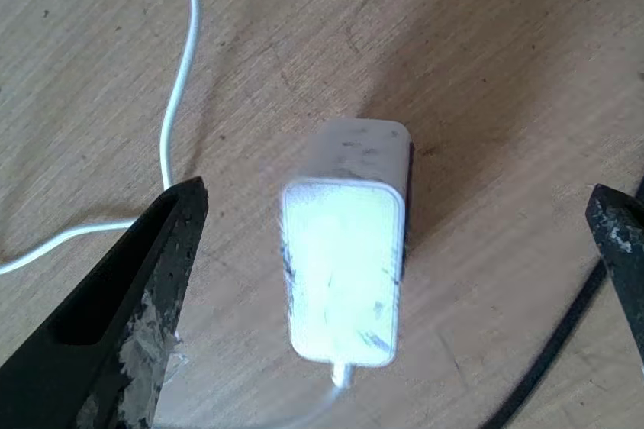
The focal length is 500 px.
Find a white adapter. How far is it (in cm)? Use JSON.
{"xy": [344, 197], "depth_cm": 11.2}
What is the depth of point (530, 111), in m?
0.163
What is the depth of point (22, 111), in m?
0.185
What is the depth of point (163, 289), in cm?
9.4
